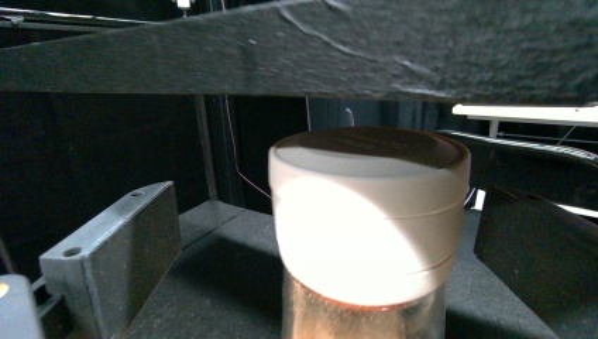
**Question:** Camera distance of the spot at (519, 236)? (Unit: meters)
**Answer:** Depth: 0.077 meters.

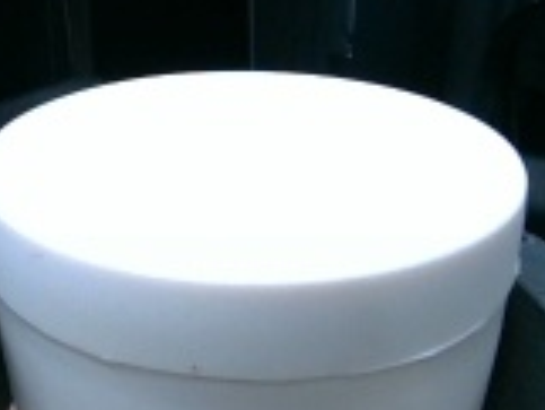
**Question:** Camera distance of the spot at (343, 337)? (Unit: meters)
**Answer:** Depth: 0.062 meters.

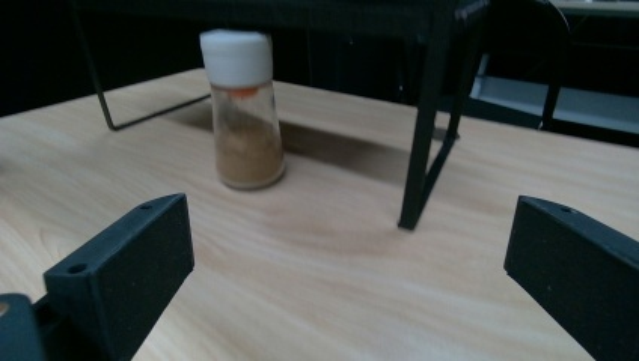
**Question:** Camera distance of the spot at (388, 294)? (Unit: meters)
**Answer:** Depth: 0.249 meters.

